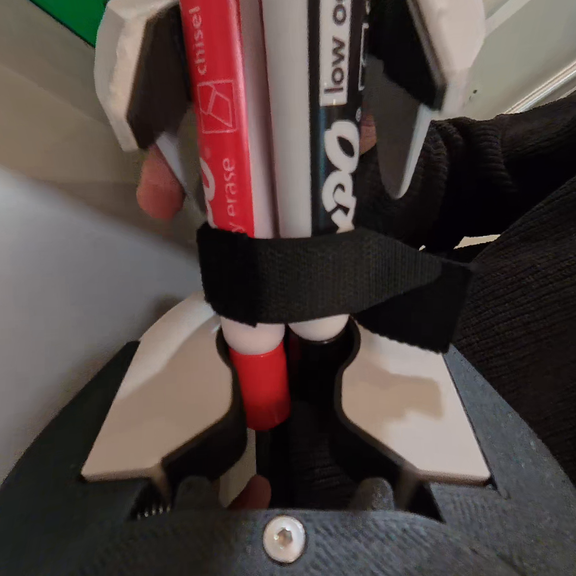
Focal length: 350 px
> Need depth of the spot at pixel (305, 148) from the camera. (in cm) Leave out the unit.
6.4
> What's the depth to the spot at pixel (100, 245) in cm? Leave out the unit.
17.5
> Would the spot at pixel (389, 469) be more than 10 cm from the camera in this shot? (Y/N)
N
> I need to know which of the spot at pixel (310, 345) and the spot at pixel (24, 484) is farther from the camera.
spot at pixel (310, 345)
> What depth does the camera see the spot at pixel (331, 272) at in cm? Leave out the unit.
7.3
